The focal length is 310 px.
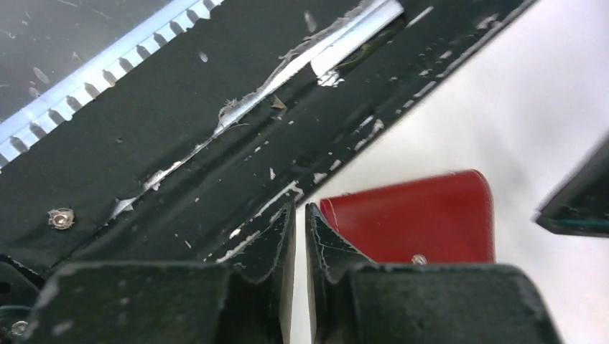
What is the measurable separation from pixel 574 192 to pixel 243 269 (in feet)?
0.510

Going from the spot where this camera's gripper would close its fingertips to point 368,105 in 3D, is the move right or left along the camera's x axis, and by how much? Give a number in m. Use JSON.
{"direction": "right", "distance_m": 0.042}

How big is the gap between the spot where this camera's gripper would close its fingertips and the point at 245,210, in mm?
45

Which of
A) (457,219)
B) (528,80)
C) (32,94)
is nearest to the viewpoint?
(32,94)

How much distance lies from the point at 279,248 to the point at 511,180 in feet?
0.672

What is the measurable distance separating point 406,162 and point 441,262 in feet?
0.215

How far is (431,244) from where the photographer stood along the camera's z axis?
0.615 ft

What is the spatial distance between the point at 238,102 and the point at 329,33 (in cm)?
6.7

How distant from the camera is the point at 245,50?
17.1 cm

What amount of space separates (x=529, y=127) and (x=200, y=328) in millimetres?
261

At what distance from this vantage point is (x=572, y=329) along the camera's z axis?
244mm

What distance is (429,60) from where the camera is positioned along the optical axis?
199 millimetres

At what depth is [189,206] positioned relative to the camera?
0.570 feet

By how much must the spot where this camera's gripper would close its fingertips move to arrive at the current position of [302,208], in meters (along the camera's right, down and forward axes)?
(0.001, 0.005, 0.040)

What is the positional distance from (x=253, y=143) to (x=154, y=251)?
0.081 m

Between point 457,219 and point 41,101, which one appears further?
point 457,219

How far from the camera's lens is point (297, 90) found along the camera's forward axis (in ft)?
0.597

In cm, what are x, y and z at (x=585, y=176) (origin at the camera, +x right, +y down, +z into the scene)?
(12.3, 0.2, 13.4)

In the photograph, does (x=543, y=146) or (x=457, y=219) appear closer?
(x=457, y=219)

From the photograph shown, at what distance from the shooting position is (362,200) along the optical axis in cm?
18.1

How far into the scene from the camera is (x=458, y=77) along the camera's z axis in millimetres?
205

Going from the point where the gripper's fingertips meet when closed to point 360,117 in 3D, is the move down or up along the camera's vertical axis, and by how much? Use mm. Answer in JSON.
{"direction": "up", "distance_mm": 51}

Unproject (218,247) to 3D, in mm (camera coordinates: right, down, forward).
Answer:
(-49, 43, 180)

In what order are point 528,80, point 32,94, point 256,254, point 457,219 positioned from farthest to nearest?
point 528,80 → point 457,219 → point 32,94 → point 256,254

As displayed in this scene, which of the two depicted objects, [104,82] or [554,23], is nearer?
[104,82]

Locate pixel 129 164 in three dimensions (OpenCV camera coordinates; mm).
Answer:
(-92, -5, 163)

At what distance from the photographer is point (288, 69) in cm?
17.8
